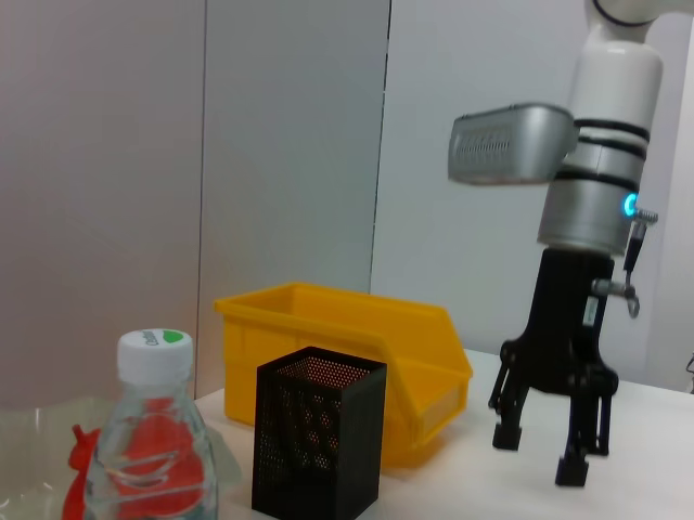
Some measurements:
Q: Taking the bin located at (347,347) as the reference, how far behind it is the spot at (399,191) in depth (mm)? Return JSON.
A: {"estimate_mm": 445}
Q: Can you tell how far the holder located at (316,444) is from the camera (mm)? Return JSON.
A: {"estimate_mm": 457}
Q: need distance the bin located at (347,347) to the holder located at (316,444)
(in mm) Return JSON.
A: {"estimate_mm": 121}
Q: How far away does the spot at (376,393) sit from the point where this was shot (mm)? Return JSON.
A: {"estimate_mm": 490}
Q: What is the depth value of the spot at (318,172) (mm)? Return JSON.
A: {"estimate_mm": 861}
